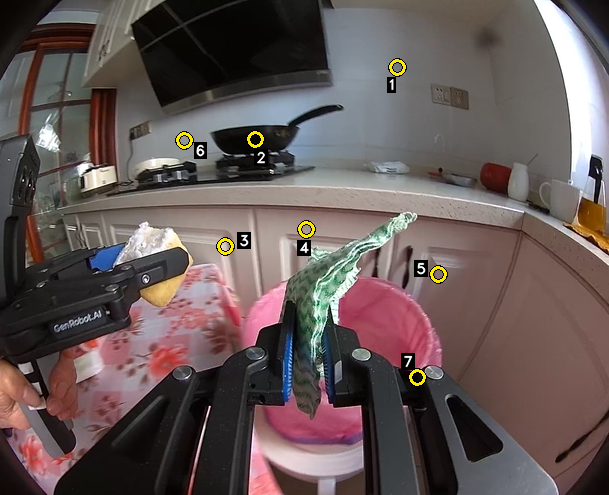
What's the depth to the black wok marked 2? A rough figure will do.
63 cm.

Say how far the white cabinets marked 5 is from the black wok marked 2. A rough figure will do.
60 cm.

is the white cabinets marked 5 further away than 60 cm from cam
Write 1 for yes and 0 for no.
0

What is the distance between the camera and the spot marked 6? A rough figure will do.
106 cm.

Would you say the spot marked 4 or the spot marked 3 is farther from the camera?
The spot marked 3.

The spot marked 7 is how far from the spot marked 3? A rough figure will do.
54 cm.

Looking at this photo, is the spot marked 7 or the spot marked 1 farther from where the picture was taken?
The spot marked 1.

